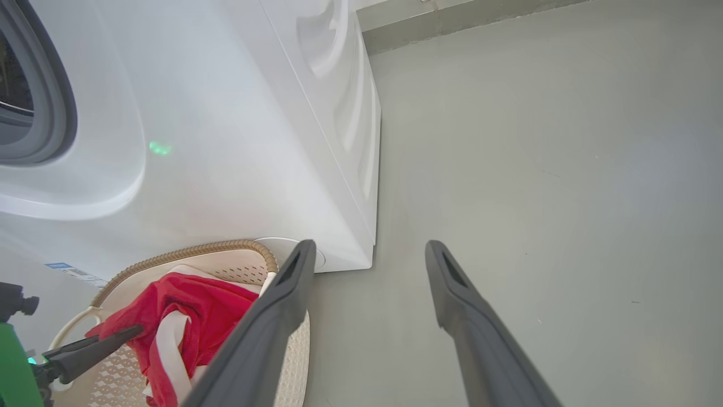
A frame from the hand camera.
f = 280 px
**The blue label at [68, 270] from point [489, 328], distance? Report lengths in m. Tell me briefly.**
Estimated: 0.696 meters.

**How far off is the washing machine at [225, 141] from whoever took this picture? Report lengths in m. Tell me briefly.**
0.218 meters, roughly.

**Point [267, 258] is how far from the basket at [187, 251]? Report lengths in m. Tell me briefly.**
I get 0.124 meters.

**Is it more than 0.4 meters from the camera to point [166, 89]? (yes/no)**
No.

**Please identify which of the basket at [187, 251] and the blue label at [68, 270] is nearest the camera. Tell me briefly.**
The basket, I think.

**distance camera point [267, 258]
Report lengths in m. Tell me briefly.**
I'd estimate 0.305 meters.

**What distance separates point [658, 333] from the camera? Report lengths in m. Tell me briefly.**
I'd say 0.263 meters.

